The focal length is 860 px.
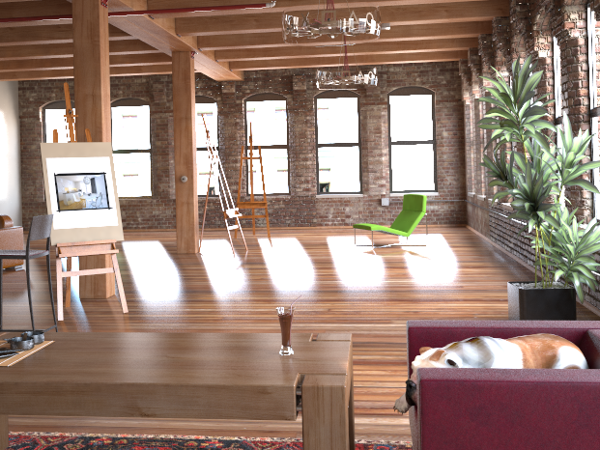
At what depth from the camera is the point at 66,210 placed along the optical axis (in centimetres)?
758

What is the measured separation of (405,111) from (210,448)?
14.2 m

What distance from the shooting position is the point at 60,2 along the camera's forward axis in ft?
32.5

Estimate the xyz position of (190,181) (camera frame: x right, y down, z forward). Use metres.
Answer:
(-1.66, -0.67, 12.90)

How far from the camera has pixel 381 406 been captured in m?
4.69

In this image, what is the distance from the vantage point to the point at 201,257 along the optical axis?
12.4 metres

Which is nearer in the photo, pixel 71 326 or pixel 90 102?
pixel 71 326

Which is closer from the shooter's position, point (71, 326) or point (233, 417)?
point (233, 417)

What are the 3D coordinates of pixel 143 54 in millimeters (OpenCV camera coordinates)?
(-2668, -2907, 14302)

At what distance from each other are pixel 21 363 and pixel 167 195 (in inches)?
579

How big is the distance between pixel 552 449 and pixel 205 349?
1392 mm

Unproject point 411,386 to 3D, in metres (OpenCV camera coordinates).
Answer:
(0.40, 0.59, 3.24)

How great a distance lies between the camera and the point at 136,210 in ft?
58.9

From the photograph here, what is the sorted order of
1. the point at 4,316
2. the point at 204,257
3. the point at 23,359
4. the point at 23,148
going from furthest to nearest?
the point at 23,148
the point at 204,257
the point at 4,316
the point at 23,359

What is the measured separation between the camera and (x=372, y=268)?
10.7m

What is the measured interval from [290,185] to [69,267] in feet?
32.9

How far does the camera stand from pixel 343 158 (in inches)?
696

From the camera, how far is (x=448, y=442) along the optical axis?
282 cm

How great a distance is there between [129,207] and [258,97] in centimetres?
358

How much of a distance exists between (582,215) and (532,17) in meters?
2.54

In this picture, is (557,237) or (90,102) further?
(90,102)

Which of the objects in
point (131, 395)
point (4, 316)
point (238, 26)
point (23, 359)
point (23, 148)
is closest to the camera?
point (131, 395)

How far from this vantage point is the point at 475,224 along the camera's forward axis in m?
15.8
